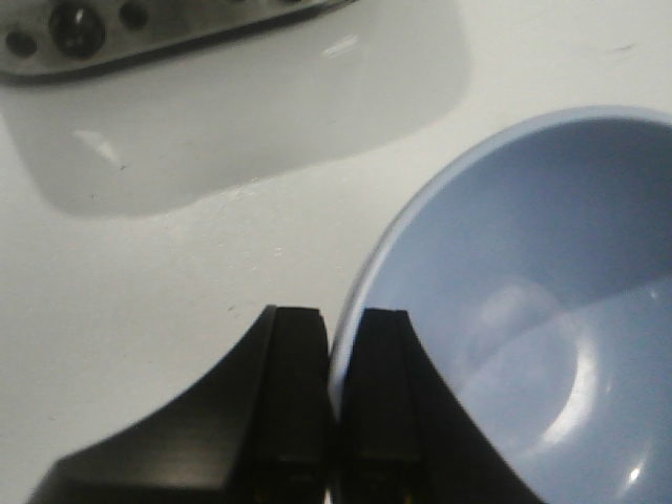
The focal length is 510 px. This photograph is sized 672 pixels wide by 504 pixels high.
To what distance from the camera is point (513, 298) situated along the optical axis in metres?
0.16

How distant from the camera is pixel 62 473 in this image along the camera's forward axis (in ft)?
0.20

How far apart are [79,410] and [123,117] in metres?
0.17

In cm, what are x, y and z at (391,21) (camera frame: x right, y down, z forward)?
(3.4, -12.9, 32.2)

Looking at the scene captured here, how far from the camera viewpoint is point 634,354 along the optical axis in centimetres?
16.3

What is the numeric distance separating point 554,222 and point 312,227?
161mm

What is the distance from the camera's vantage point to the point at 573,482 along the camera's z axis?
0.16 meters

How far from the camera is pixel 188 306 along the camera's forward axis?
285mm

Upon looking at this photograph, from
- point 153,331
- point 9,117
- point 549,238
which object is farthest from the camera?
point 9,117

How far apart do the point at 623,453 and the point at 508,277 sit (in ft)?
0.21

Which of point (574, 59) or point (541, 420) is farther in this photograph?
point (574, 59)

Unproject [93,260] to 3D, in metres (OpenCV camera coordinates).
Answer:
(-0.136, 0.018, 0.290)

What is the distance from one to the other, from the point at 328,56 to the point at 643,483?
0.862 feet

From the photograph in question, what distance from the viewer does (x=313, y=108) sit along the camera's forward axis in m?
0.31

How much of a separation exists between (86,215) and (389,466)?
10.69 inches

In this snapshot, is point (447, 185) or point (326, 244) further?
point (326, 244)

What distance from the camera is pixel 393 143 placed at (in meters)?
0.31

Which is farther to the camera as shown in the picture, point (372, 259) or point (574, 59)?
point (574, 59)

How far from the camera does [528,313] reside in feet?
0.54

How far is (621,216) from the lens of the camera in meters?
0.15

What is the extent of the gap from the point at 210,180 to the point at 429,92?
141mm

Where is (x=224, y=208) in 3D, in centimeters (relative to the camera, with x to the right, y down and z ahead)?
(-6.5, -1.2, 29.7)

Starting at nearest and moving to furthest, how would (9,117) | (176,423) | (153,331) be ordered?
(176,423) < (153,331) < (9,117)
